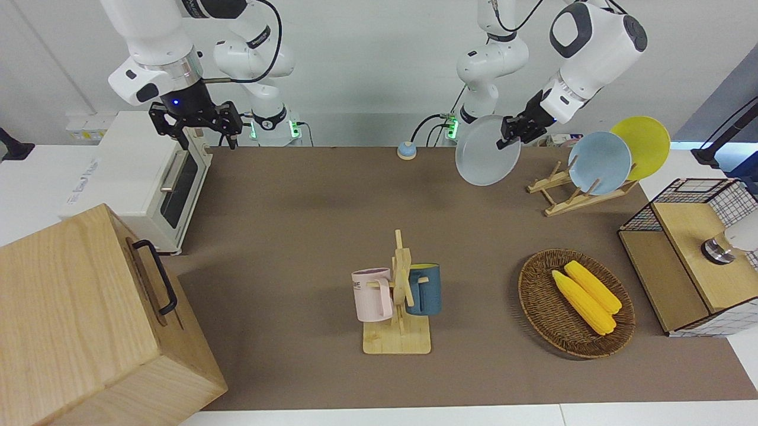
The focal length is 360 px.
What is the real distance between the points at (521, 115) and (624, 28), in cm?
24.1
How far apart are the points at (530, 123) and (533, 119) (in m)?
0.034
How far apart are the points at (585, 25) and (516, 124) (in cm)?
23.2
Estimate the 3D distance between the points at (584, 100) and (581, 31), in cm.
13.1
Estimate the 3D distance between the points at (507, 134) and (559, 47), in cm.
20.5
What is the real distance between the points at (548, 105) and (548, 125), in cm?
10.1
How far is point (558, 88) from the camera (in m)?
0.728
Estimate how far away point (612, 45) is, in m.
0.644
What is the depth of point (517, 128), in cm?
84.8
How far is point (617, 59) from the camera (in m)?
0.650
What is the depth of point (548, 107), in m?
0.720
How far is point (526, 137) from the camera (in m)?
0.891
